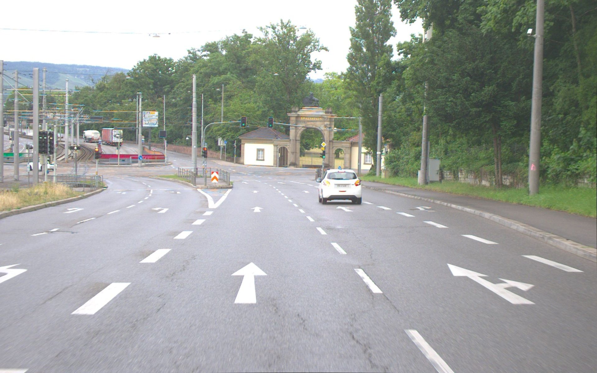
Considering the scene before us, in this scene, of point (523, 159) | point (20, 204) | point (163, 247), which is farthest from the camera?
point (523, 159)

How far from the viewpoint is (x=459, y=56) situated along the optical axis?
50520 mm

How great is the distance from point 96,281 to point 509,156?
38532 millimetres

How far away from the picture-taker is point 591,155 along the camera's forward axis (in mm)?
40947

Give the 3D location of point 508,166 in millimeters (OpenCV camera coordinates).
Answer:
(10181, -785, 51206)

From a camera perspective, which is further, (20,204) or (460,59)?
(460,59)

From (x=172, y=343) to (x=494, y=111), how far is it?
140 ft

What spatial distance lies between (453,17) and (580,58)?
11835 millimetres

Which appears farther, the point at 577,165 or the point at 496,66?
the point at 496,66

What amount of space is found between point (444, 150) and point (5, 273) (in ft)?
211

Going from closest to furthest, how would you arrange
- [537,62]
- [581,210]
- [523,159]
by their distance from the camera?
1. [581,210]
2. [537,62]
3. [523,159]

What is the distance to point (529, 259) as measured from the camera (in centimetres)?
1912

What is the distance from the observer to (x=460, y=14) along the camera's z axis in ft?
207

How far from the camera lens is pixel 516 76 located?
163ft

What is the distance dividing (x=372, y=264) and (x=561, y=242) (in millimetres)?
5676

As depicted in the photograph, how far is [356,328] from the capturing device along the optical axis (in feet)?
34.2

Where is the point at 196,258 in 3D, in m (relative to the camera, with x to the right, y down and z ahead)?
(-1.73, 1.30, 18.42)

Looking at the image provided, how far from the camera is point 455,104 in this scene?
49.5 metres

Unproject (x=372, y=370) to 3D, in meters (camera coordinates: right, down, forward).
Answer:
(0.59, 1.45, 8.31)

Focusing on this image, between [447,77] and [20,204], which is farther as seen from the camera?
[447,77]

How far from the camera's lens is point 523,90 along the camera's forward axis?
49.4 meters

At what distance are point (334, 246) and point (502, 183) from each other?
3609cm

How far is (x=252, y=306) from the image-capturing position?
12.1 meters
